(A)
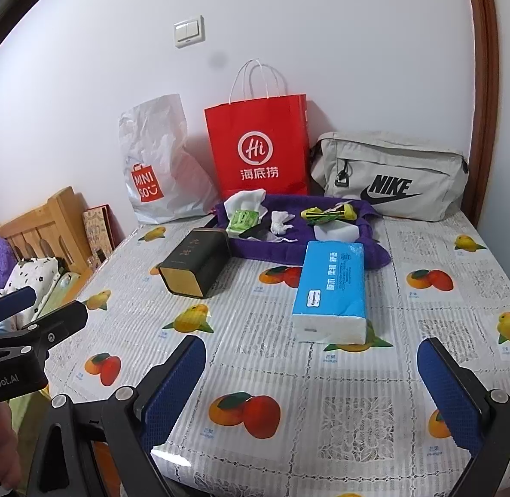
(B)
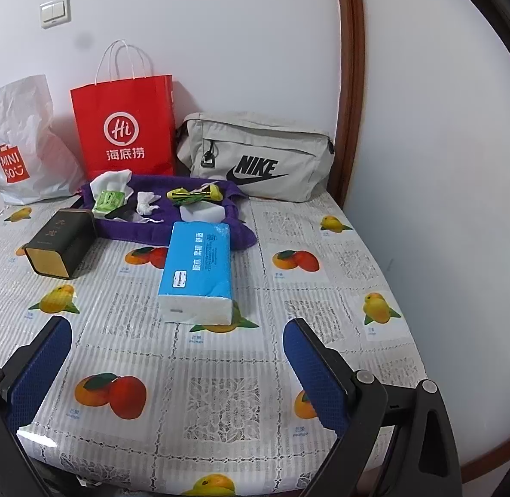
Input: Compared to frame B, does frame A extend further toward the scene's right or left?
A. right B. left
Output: B. left
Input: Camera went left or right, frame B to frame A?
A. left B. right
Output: A. left
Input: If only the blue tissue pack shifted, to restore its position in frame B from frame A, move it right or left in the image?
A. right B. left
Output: B. left
